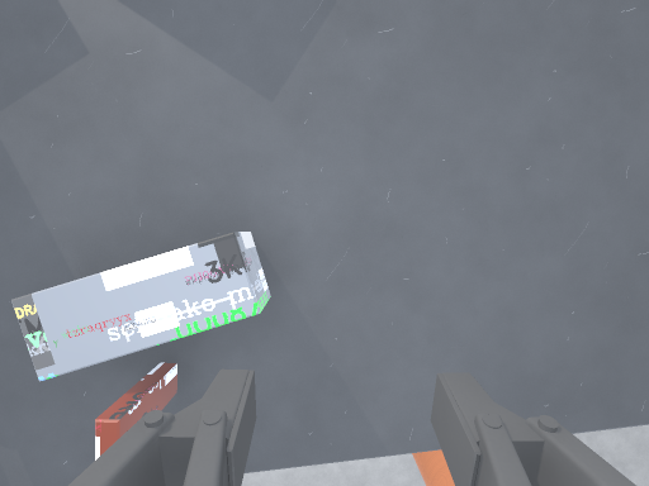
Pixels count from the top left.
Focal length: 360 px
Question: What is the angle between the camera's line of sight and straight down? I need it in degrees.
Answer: 3

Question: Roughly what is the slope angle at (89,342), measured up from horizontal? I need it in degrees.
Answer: 0

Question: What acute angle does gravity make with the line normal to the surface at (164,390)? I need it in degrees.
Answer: 90

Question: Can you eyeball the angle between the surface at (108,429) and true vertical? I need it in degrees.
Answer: 90

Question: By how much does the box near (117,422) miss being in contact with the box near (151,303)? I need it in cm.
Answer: 1.9

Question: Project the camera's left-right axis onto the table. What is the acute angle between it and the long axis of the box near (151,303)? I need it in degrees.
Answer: 17

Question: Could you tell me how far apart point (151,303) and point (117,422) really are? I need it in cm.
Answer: 5.1

